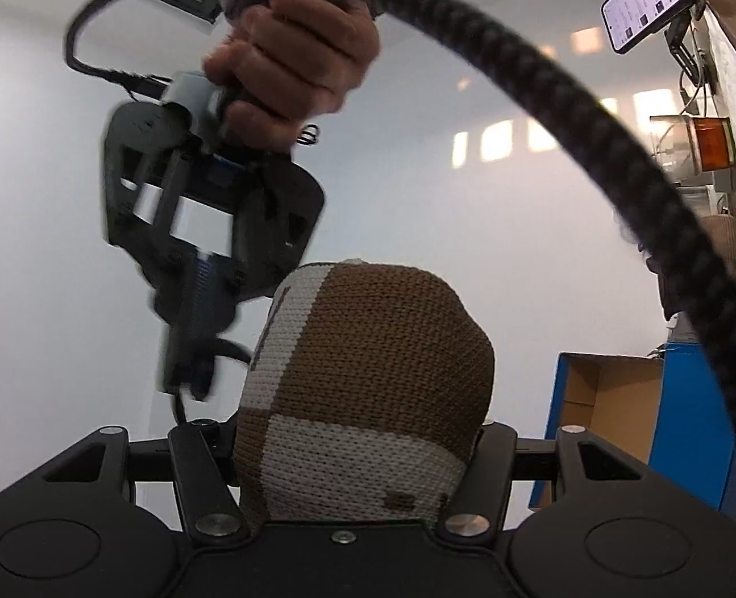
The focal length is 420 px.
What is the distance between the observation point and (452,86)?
1203 mm

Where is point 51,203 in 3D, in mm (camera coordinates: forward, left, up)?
(1178, 1133, 350)

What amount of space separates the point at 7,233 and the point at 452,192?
148.5 centimetres

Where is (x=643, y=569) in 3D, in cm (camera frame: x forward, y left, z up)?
(4.3, -4.2, -4.0)

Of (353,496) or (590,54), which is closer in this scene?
(353,496)

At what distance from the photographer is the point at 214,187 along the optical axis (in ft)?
0.76

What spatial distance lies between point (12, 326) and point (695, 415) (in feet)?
5.70

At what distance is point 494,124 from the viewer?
1.06 m

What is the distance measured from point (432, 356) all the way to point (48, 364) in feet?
5.23

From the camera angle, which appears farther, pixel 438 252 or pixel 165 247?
pixel 438 252

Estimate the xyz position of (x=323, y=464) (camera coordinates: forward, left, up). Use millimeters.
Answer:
(79, 9, -33)

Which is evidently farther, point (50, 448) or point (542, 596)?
point (50, 448)

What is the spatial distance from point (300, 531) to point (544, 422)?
34.01 inches

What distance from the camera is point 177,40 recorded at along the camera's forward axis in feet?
4.42

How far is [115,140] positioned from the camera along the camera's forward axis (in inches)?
7.57

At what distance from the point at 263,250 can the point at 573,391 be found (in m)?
0.71

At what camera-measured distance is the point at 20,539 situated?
0.04 meters

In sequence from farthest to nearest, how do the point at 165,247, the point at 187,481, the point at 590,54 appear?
the point at 590,54 > the point at 165,247 > the point at 187,481

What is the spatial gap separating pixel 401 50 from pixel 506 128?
69.4cm

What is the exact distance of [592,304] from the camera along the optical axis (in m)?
0.78

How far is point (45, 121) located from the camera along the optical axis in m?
1.12

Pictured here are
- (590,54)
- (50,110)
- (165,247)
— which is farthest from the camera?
(50,110)

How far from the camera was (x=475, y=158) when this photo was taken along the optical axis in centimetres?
108.7
